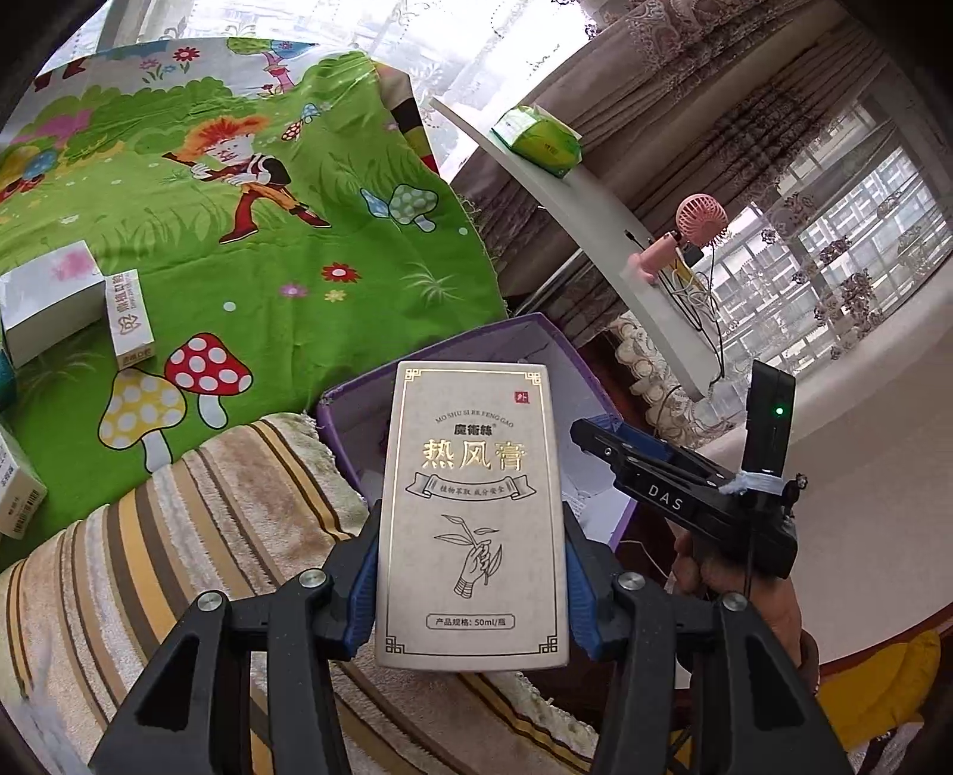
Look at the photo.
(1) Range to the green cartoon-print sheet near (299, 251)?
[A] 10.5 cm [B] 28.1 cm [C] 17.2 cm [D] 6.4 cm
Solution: B
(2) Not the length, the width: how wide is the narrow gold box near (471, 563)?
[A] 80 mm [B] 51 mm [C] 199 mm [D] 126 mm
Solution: B
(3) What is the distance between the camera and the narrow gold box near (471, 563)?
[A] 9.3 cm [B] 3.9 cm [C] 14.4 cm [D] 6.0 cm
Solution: A
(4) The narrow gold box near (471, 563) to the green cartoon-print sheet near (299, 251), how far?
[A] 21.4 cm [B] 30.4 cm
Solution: B
